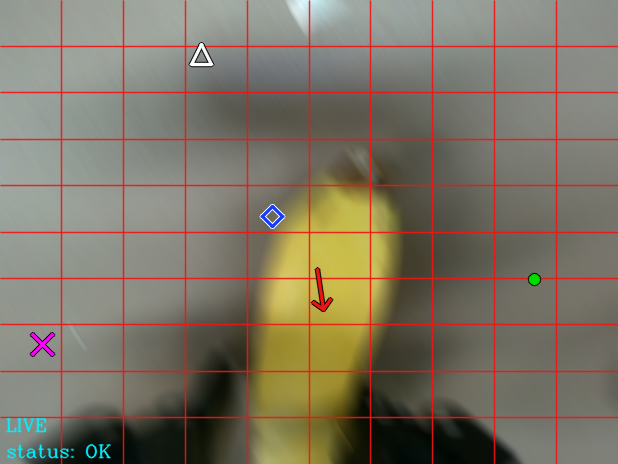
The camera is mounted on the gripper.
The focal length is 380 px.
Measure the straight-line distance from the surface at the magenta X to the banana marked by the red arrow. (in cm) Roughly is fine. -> 13 cm
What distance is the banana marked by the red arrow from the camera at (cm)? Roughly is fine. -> 10 cm
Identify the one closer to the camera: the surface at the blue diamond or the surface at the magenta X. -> the surface at the blue diamond
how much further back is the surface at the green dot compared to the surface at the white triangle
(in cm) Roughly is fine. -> 3 cm
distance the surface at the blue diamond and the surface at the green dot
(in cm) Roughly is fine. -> 10 cm
